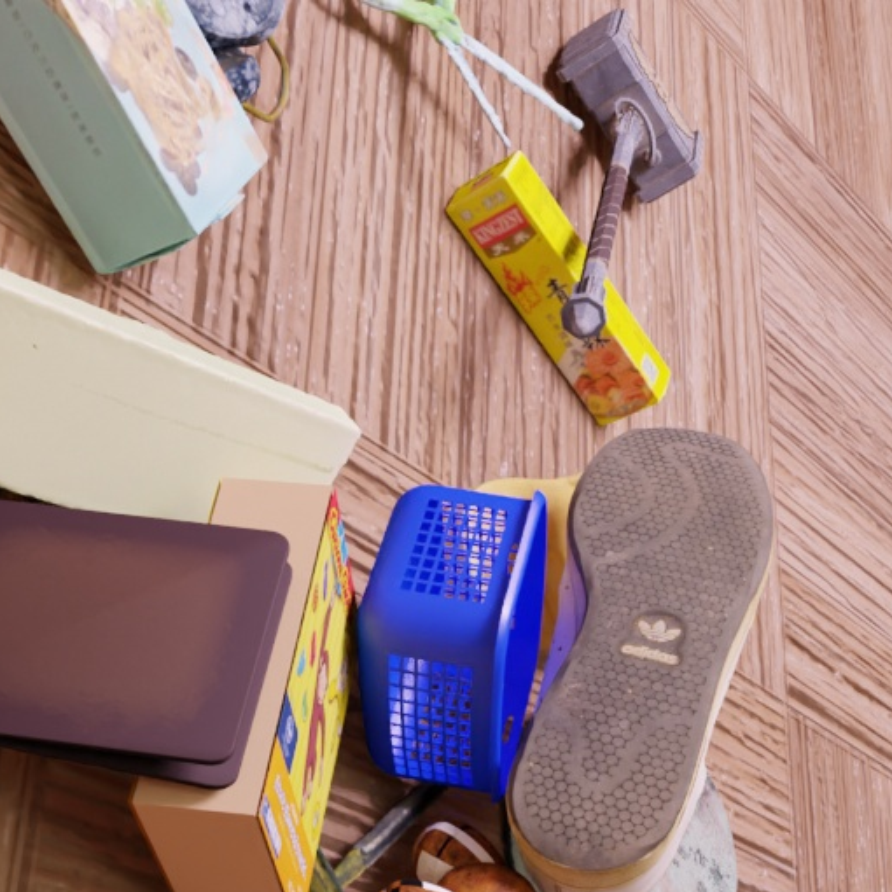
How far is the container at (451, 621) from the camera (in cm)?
62.9
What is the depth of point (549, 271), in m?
0.816
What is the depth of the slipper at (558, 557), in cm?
78.5
